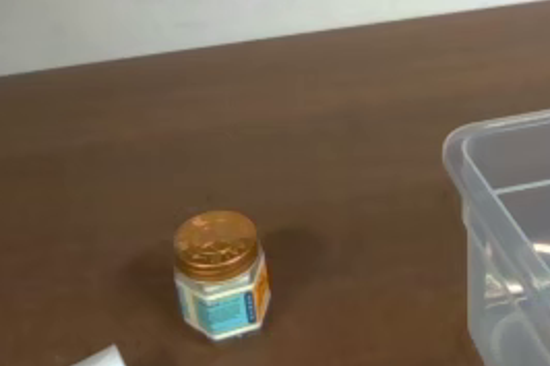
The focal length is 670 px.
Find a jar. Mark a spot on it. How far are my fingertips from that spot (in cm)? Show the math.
Where the fingertips would meet: pixel (233, 356), depth ≈ 9.5 cm
Jar: pixel (224, 292), depth ≈ 30.8 cm
Forward = object depth − fingertip depth = 30.8 − 9.5 = 21.3 cm
Right of the fingertips ≈ -0.6 cm
Down from the fingertips ≈ 4.6 cm
Straight-line distance = √(forward² + right² + down²) = √(21.3² + (-0.6)² + 4.6²) = 21.8 cm
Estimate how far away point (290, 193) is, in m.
0.420
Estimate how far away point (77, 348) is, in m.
0.332
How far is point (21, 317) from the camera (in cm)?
35.7
